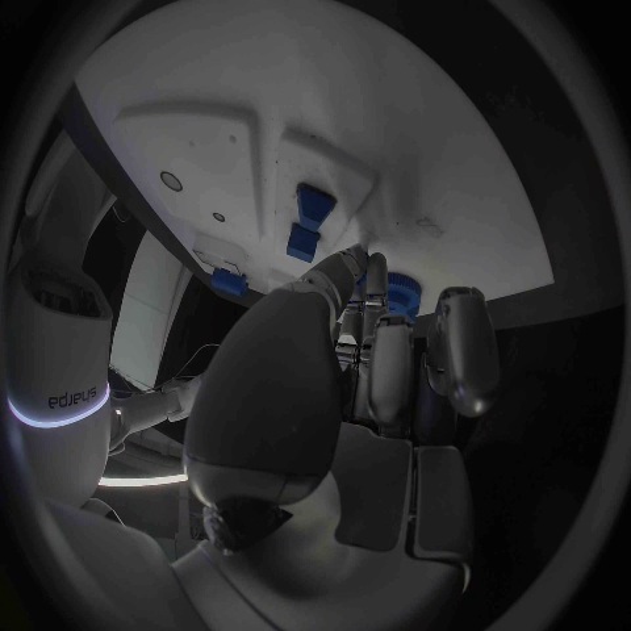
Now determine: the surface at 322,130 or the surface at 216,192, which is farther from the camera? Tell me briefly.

The surface at 216,192 is farther.

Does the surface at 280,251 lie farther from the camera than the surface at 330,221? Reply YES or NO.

YES

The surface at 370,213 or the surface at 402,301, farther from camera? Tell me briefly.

The surface at 402,301 is further.

